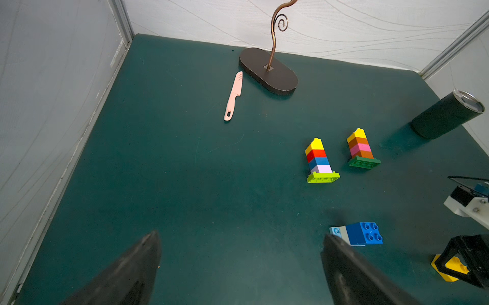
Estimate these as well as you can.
### Where does the blue square lego brick seen at <364, 234> sit, left or right, with respect to the gripper?
Right

### What is the depth gap between the gripper fingertips and the blue square lego brick seen at <364, 234>, along the approach direction only? In cm, please.
About 13.7 centimetres

